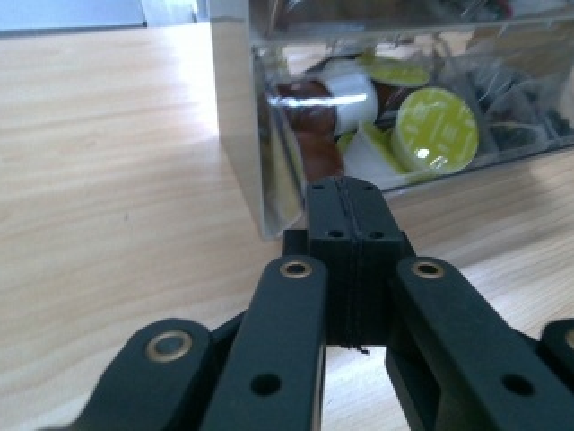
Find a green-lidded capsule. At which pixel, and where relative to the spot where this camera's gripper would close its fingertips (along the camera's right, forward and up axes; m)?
(434, 130), offset (0.069, 0.111, 0.057)

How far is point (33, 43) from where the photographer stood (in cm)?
42.7

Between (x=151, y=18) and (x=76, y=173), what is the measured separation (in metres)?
1.807

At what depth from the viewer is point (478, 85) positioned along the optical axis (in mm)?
276

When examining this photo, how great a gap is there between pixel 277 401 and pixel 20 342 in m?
0.235

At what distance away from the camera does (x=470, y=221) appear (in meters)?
0.301

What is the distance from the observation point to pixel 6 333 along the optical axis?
0.227m

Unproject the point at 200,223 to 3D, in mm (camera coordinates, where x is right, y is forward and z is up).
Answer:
(-62, 284, -6)

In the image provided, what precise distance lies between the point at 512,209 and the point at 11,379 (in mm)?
359

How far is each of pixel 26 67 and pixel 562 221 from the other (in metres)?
0.518

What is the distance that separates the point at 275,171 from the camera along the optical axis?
0.228m

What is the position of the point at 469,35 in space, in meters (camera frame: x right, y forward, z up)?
(0.131, 0.269, 0.130)

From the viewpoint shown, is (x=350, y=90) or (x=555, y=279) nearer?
(x=350, y=90)

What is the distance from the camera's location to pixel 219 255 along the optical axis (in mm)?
267

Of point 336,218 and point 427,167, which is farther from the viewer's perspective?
point 427,167

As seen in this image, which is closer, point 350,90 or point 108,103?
point 350,90

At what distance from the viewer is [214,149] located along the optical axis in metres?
0.337

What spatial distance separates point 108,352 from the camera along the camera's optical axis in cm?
22.3

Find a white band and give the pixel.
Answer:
[338,97]
